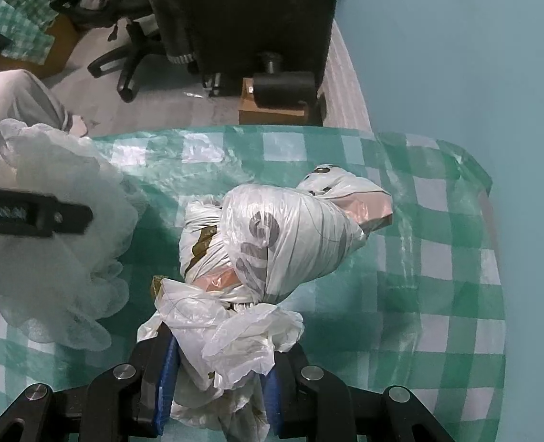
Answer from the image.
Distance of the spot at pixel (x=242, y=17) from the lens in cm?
75.5 cm
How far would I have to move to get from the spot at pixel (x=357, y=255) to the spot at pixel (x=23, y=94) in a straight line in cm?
125.9 cm
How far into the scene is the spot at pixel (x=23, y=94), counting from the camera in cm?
76.4 cm
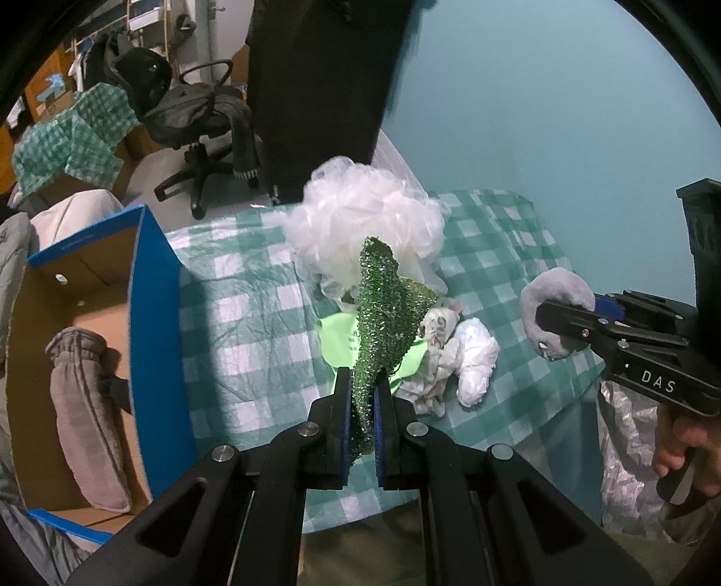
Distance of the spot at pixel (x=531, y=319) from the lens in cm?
15.8 cm
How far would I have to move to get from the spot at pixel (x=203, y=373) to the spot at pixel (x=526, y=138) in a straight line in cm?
67.7 cm
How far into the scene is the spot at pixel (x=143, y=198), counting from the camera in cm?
115.2 cm
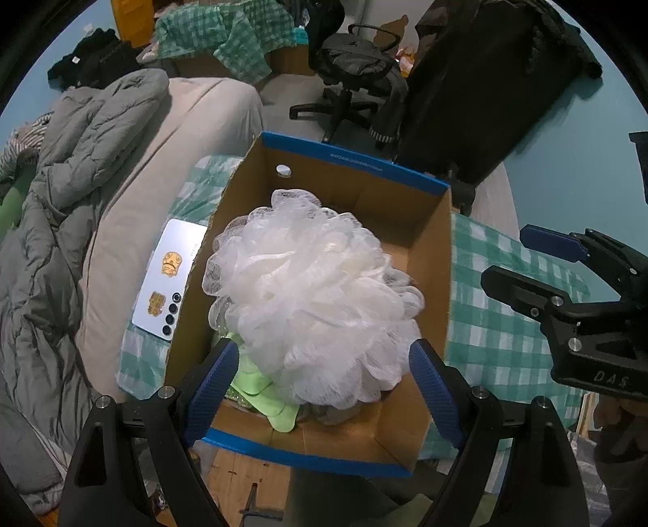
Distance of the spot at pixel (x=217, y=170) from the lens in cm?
33.6 cm
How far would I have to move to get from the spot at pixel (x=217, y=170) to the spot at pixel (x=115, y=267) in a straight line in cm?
46.7 cm
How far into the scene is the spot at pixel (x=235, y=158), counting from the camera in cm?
34.7 cm
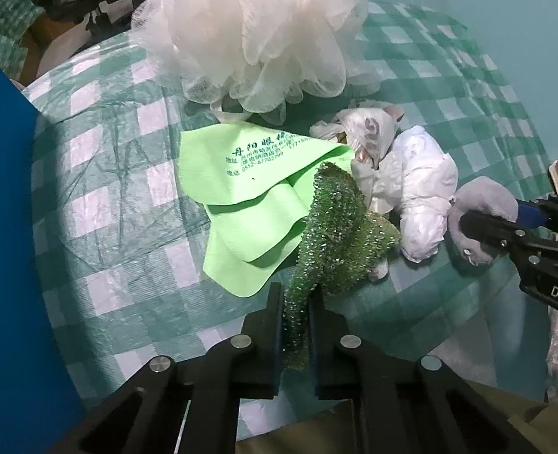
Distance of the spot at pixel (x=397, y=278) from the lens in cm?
17.6 cm
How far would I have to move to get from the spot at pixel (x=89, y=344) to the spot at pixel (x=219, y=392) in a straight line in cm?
15.6 cm
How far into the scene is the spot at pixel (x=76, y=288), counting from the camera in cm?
14.8 cm
